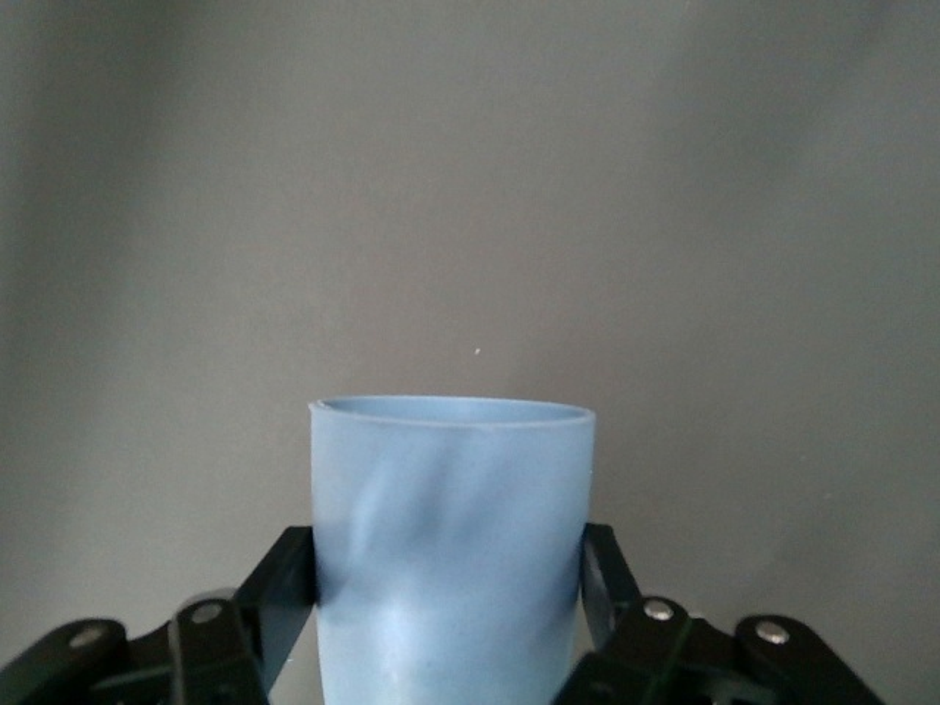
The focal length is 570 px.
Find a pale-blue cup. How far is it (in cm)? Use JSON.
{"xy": [451, 498], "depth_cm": 12.5}
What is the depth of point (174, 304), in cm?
48.6
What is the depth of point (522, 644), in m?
0.134
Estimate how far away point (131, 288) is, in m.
0.482
